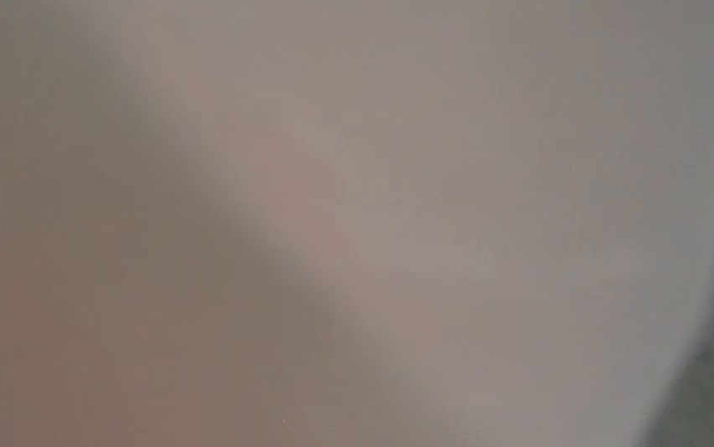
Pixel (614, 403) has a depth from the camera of 9.3 cm.
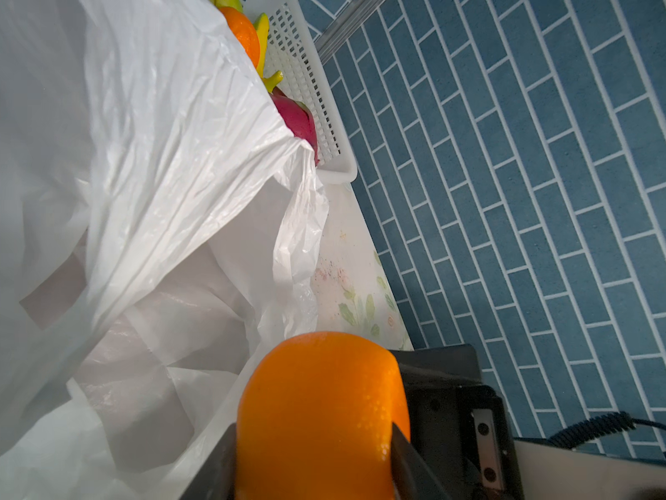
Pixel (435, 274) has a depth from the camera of 67.2 cm.
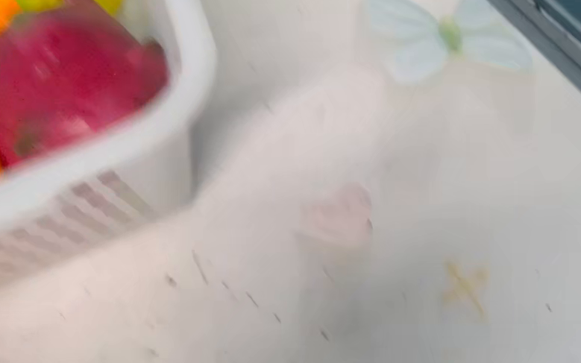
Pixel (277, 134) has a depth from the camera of 29.3 cm.
